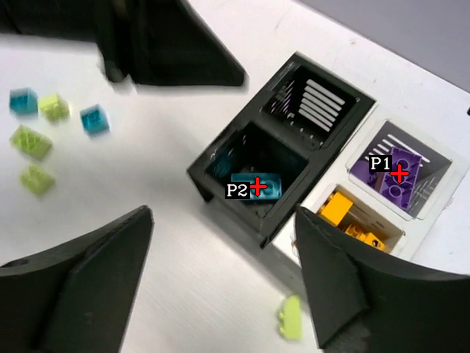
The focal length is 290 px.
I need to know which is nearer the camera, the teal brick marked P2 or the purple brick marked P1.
purple brick
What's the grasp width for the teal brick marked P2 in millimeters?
36
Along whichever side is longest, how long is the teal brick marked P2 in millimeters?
65
